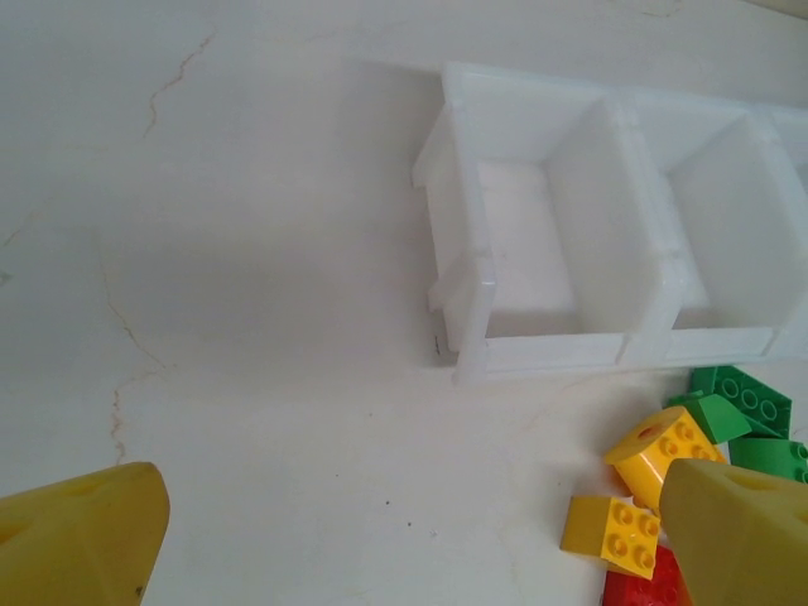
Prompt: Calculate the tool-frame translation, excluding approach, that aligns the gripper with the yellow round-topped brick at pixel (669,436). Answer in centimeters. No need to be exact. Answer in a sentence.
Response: The in-plane displacement from the gripper axis to the yellow round-topped brick at pixel (669,436) amounts to 15 centimeters right and 12 centimeters down.

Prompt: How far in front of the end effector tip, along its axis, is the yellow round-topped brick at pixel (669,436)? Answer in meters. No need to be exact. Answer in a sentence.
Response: The forward offset of the yellow round-topped brick at pixel (669,436) from the gripper's fingertips along the gripper's pointing direction is 0.16 meters.

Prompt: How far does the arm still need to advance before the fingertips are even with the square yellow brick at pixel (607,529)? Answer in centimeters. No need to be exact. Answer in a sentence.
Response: The square yellow brick at pixel (607,529) lies ahead of the gripper tips, along the gripper axis, by 11 centimeters.

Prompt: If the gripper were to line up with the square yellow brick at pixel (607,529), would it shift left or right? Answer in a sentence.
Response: To grasp the square yellow brick at pixel (607,529), the jaws have to slide right.

